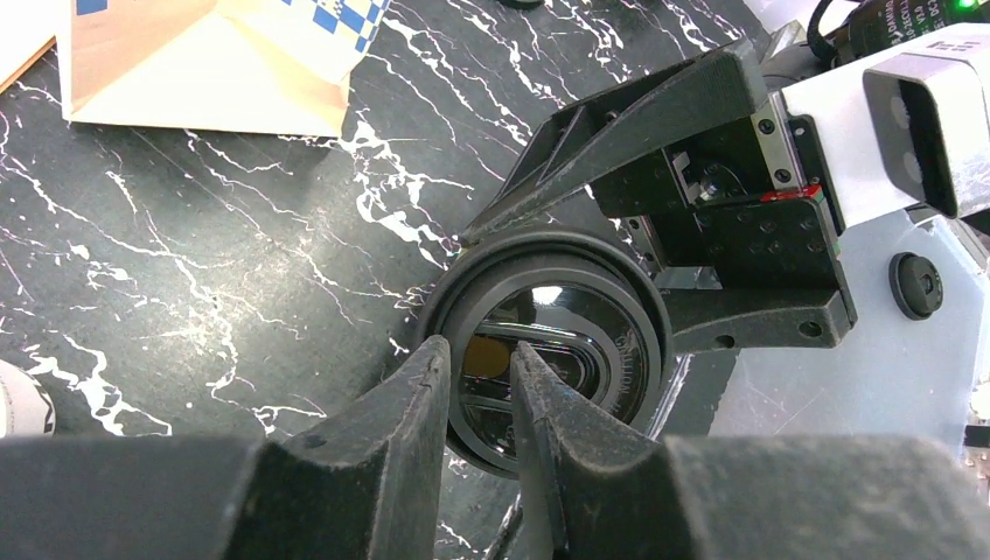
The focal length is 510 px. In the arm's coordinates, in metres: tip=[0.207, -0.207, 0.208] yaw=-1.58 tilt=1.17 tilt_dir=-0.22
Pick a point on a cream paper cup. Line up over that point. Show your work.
Cream paper cup: pixel (26, 403)
Going straight down, the gripper lands at: (466, 347)
Gap right in the image: about -0.138 m
Gap up in the image: about -0.017 m
Image right, in the arm's axes = (cos(yaw), sin(yaw)) = (cos(-1.58), sin(-1.58)) = (-0.009, -1.000)
Image up, in the arm's axes = (-sin(yaw), cos(yaw)) = (1.000, -0.009)
Move = gap right * image right + gap up * image up = -0.138 * (-0.009, -1.000) + (-0.017) * (1.000, -0.009) = (-0.016, 0.138) m
New position = tip + move = (0.207, -0.207) + (-0.016, 0.138) = (0.191, -0.069) m
Distance to move = sqrt((-0.016)^2 + 0.138^2) = 0.139 m
Lined up to begin with (within 0.02 m)? 0.139 >= 0.02, so no
